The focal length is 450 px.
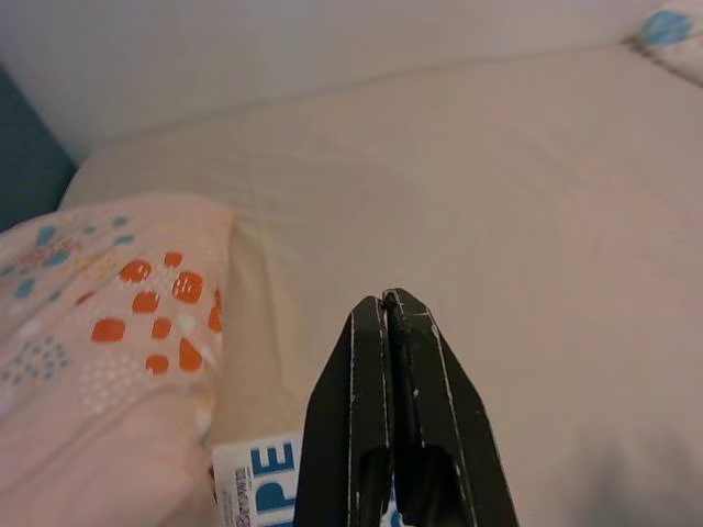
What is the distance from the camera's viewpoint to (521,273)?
56.7 cm

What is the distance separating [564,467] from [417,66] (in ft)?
2.600

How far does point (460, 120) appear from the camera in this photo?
0.816m

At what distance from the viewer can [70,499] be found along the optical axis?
35.3 centimetres

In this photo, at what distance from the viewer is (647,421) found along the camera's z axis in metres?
0.437

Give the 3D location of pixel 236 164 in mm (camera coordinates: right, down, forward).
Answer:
(-210, -176, 809)

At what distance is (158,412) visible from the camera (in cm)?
41.8

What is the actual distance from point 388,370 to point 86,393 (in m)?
0.420

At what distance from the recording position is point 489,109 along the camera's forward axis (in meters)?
0.833

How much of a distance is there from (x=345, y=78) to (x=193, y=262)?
21.97 inches

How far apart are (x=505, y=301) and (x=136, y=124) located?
780mm

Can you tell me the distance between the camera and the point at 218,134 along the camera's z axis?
2.872 ft

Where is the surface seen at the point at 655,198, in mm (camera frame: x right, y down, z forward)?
(430, -94, 649)

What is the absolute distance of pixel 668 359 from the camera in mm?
475

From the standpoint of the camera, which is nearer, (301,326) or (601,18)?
(301,326)

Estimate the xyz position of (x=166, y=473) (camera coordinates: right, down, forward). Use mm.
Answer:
(-161, 180, 388)

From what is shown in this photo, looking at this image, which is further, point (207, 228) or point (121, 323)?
point (207, 228)

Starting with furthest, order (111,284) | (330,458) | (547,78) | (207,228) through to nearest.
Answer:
(547,78)
(207,228)
(111,284)
(330,458)

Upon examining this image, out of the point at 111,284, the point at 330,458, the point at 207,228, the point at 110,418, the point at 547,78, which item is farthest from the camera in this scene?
the point at 547,78

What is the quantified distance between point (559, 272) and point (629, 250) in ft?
0.338

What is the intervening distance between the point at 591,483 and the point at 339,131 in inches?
25.81

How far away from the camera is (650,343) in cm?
48.9
